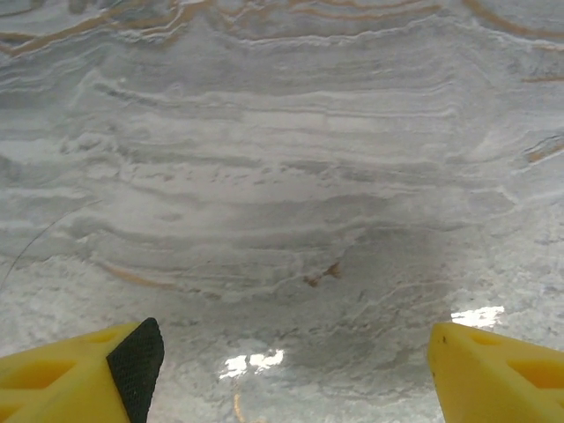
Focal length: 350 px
How far away does point 78,178 sit from the point where this was shot?
(A) 409 millimetres
(B) 108 millimetres
(C) 797 millimetres
(D) 210 millimetres
Answer: B
How far away does point 501,333 sit from the point where this was shot?
(A) 61 millimetres
(B) 105 millimetres
Answer: B
How far away does point 37,242 sit from the point where this was shot?
(A) 111 millimetres
(B) 66 millimetres
Answer: A
How far away does point 50,107 sit from the point where this was shot?
(A) 106 millimetres
(B) 195 millimetres
(C) 58 millimetres
(D) 31 millimetres
Answer: A
How far away does point 65,119 sit from the point where this was shot?
(A) 66 millimetres
(B) 106 millimetres
Answer: B
How far away does point 45,78 sit from the point where this was shot?
(A) 55 millimetres
(B) 105 millimetres
Answer: B
Quick one: depth of point 92,286?
(A) 229 millimetres
(B) 54 millimetres
(C) 111 millimetres
(D) 26 millimetres
Answer: C
